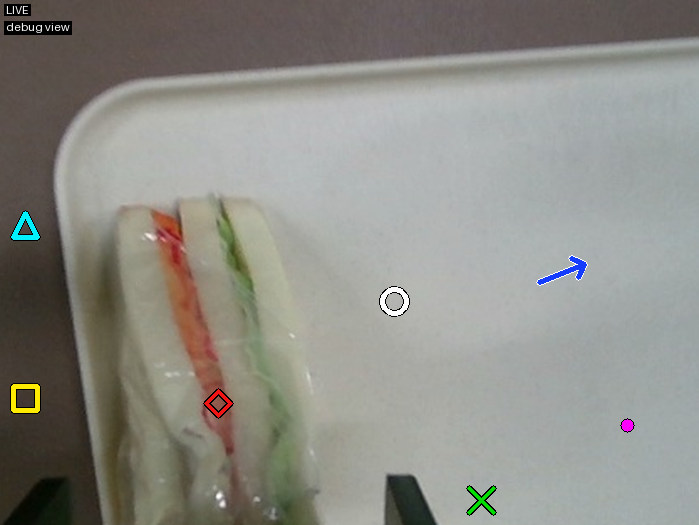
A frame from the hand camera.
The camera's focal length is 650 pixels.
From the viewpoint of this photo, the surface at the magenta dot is 27 cm away.
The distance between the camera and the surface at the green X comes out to 26 cm.
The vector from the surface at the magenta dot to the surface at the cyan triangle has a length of 24 cm.
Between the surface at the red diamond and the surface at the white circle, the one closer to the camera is the surface at the red diamond.
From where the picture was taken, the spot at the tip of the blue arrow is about 26 cm away.
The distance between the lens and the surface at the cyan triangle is 21 cm.
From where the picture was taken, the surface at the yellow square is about 22 cm away.
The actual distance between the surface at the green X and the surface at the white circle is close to 9 cm.
